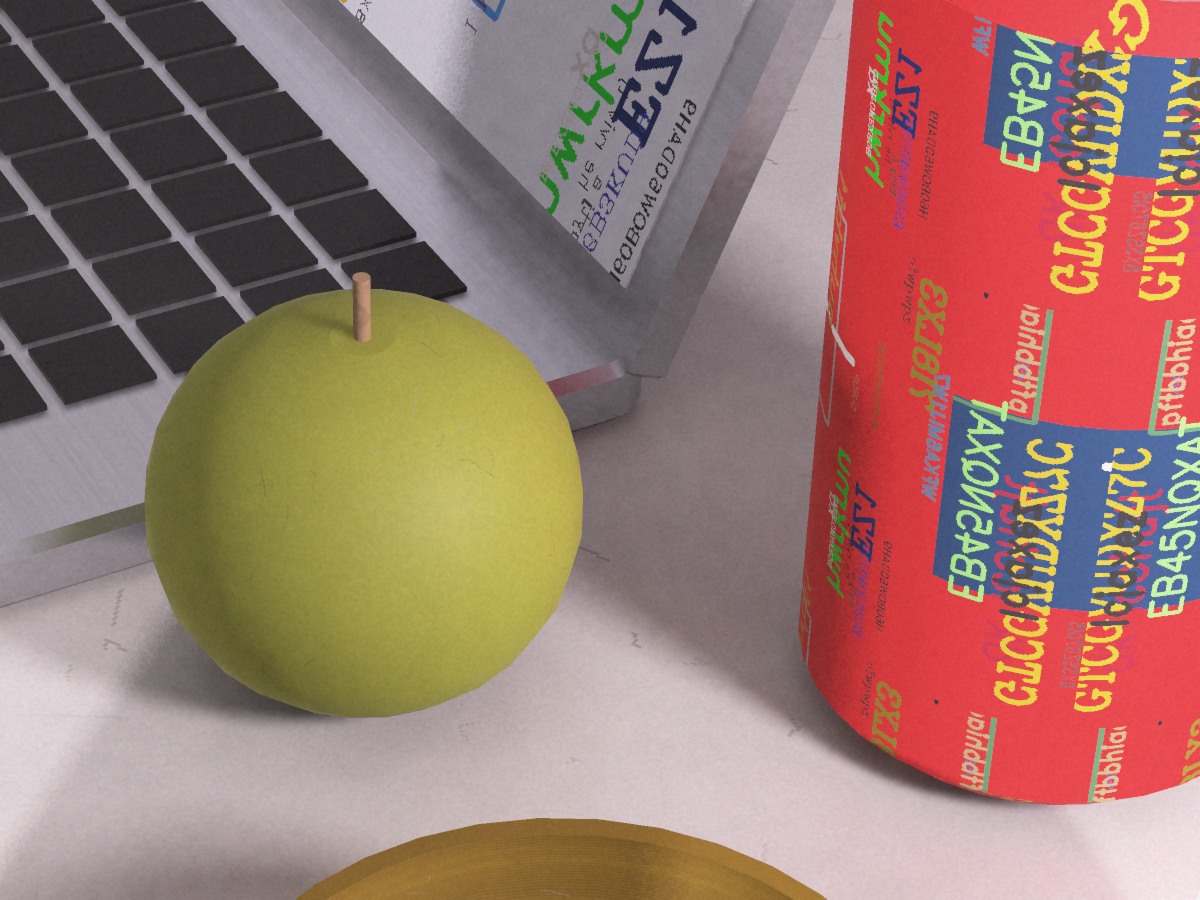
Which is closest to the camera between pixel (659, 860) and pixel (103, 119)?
Pixel (659, 860).
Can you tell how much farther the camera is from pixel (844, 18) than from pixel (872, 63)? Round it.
9 in.
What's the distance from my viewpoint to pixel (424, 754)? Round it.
19 in.
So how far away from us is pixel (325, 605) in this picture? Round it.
18 in.
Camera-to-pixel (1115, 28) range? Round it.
16 in.
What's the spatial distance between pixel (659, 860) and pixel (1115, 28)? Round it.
5 in.
